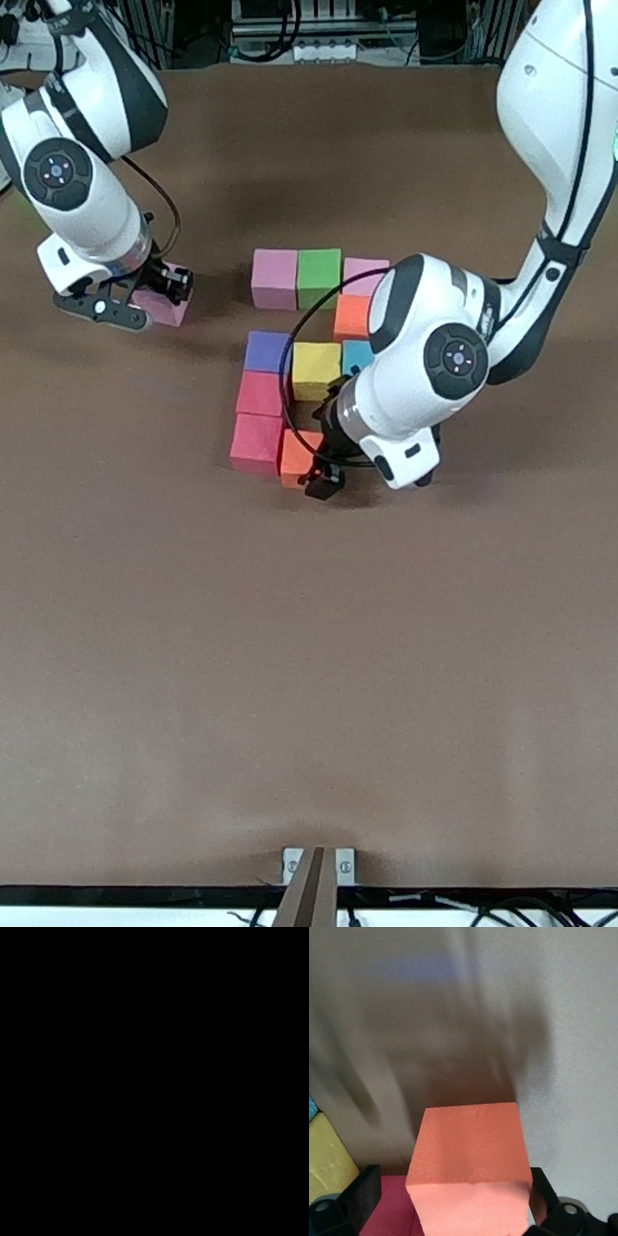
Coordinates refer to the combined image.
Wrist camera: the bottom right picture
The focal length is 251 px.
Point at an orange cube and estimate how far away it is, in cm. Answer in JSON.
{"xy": [468, 1167], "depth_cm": 12.1}
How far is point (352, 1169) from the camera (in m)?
0.191
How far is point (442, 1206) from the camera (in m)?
0.125
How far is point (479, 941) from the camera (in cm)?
11.1
